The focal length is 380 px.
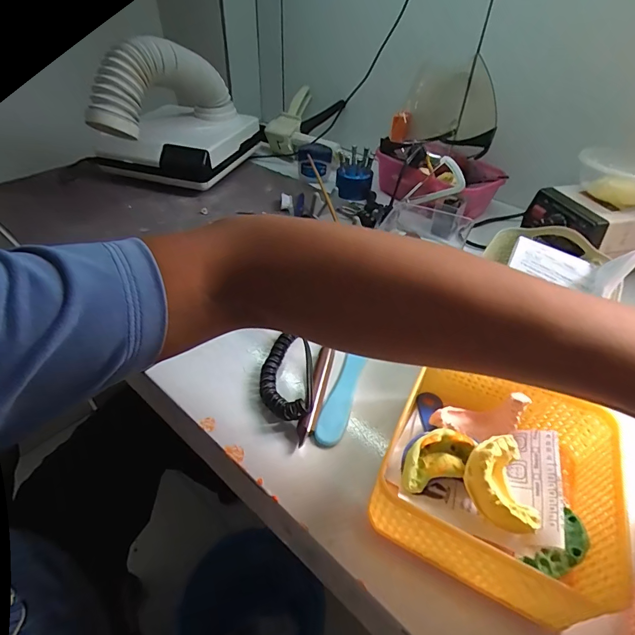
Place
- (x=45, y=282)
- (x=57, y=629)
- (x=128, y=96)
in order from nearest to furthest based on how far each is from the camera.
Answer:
1. (x=45, y=282)
2. (x=57, y=629)
3. (x=128, y=96)

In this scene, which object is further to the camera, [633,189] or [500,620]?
[633,189]

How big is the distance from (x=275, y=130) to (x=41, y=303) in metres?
0.66

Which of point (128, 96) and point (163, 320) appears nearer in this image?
point (163, 320)

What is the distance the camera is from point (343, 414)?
0.32 metres

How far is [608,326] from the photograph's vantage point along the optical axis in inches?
6.01

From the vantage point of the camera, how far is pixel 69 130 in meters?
0.57

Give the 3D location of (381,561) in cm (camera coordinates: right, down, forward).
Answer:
(4.1, 15.7, 24.4)

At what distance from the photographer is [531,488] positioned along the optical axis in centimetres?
25.1

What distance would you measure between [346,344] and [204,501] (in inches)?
36.80

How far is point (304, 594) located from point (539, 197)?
79.8cm

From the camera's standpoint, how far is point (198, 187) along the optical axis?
58.4cm

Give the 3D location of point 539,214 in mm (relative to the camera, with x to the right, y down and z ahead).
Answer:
(282, -130, 484)

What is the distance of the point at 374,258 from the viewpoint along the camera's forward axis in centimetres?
18.9

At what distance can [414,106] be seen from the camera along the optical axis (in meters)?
0.60

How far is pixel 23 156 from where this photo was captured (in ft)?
2.22

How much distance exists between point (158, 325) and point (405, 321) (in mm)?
130

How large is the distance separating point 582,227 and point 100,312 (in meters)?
0.48

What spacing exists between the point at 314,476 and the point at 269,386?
8.4 cm

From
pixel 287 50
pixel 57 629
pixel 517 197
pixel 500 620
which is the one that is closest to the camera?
pixel 500 620

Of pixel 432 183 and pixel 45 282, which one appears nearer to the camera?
pixel 45 282

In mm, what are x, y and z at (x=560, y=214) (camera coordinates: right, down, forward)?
(295, -125, 462)

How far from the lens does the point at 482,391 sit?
302 millimetres
